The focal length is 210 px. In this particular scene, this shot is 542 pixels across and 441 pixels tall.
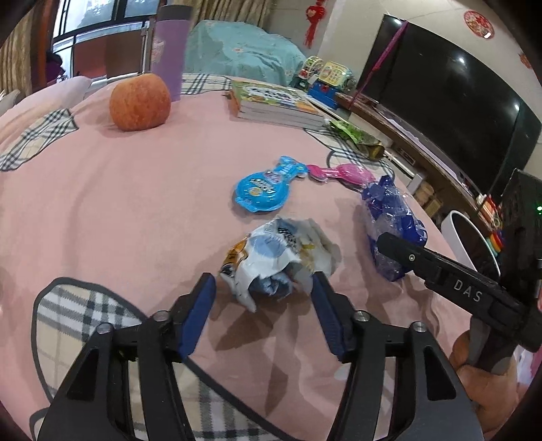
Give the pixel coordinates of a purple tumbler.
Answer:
[169,51]

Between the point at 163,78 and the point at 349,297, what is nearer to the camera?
the point at 349,297

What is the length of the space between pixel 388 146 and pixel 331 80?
2.140 ft

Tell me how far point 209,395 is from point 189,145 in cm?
24.2

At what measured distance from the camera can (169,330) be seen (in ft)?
0.223

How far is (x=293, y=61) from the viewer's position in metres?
1.281

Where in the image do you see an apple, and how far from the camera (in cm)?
(140, 102), 20.2 cm

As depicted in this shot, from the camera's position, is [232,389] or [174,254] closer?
[232,389]

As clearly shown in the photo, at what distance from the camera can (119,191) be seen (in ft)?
0.511

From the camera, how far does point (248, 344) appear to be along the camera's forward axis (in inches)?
4.26

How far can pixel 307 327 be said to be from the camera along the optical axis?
0.123 metres

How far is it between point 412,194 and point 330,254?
1.160 meters

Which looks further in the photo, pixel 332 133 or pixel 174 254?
pixel 332 133

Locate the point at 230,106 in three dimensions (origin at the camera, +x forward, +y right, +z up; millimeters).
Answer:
(339, -55, 213)

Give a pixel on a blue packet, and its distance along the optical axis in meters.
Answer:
[266,188], 0.183 meters

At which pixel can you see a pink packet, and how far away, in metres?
(342, 171), 0.250 metres

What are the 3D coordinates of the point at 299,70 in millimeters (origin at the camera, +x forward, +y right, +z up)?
(1326, 311, 1213)

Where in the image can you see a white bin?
[471, 241]

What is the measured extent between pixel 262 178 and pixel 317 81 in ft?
5.097

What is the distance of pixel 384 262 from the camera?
16.0 cm

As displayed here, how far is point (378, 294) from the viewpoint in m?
0.151

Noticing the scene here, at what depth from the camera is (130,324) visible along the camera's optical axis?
0.094 meters
